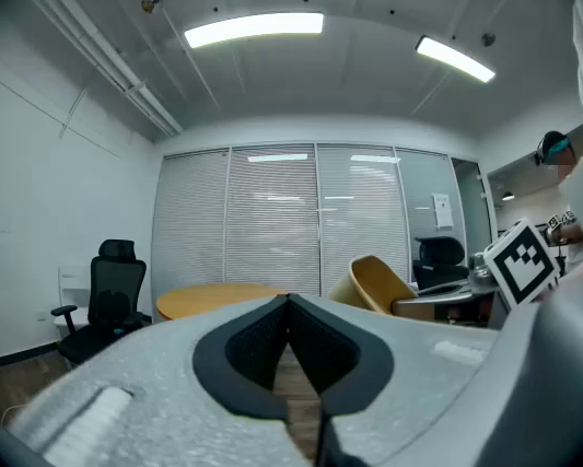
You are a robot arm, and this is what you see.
Q: Compared with the spot at x=382, y=280, is the spot at x=334, y=159 farther from the camera?
A: yes
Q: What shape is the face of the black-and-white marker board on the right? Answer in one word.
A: Square
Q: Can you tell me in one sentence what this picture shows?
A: It's a wide-angle view of an office-like room seen past a dark gripper, with chairs, a wooden table, glass partitions with blinds, and a person at the right edge near a black-and-white marker.
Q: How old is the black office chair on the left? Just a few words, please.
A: Can't tell from the photo.
Q: i need the depth for the spot at x=280, y=184
Use m. No need to be exact.
A: 1.9m
